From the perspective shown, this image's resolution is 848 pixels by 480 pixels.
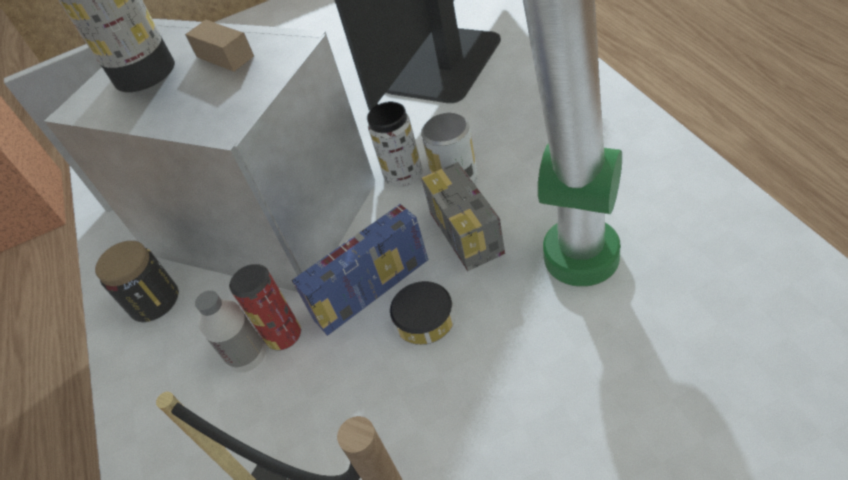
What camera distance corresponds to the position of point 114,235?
1.150 m

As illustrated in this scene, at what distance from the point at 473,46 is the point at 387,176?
0.382 meters

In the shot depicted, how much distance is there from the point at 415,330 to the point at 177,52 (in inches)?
20.22

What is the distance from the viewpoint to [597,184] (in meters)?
0.774

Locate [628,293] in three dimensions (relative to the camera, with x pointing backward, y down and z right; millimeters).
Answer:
(-885, 71, 270)

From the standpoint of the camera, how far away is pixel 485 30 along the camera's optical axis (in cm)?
132.9

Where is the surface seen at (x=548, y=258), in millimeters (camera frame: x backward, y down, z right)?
(-906, 25, 168)

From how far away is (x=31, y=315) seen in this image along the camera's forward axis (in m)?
2.149

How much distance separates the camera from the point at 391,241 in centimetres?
90.8

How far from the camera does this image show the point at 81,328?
2073mm

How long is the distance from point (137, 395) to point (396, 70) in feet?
2.120

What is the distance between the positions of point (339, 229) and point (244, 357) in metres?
0.246

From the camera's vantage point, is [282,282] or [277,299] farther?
[282,282]

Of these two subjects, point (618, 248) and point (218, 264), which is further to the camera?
point (218, 264)

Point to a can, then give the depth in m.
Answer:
(449, 143), 0.982 m

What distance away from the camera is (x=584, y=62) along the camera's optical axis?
607 millimetres

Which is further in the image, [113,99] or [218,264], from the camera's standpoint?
[218,264]

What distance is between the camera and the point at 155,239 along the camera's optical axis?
1043 mm
